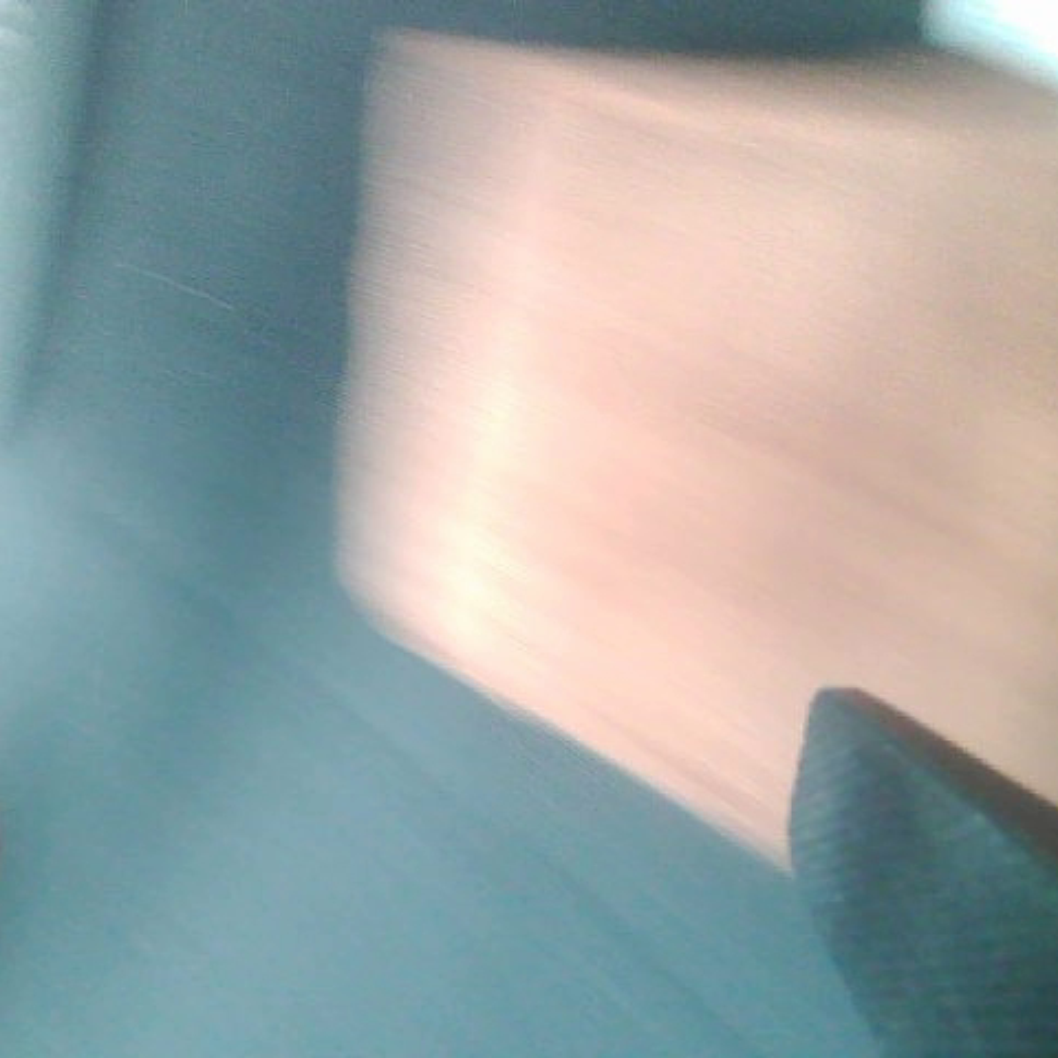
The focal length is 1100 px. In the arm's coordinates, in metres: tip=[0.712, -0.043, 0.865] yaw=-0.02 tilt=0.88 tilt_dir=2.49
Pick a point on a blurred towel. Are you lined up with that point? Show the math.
Blurred towel: pixel (651, 397)
Where the gripper would land if it went straight down: (817, 714)
Error right in the picture: about -0.031 m
Error up in the picture: about 0.064 m
Picture right, in the arm's axes = (cos(yaw), sin(yaw)) = (cos(-0.02), sin(-0.02)) = (1.000, -0.020)
Picture up, in the arm's axes = (-sin(yaw), cos(yaw)) = (0.020, 1.000)
Move = error right * picture right + error up * picture up = -0.031 * (1.000, -0.020) + 0.064 * (0.020, 1.000) = (-0.030, 0.065) m
New position = tip + move = (0.712, -0.043) + (-0.030, 0.065) = (0.682, 0.022) m
Distance to move = sqrt((-0.030)^2 + 0.065^2) = 0.072 m
Lined up (within 0.02 m)? 0.072 >= 0.02, so no
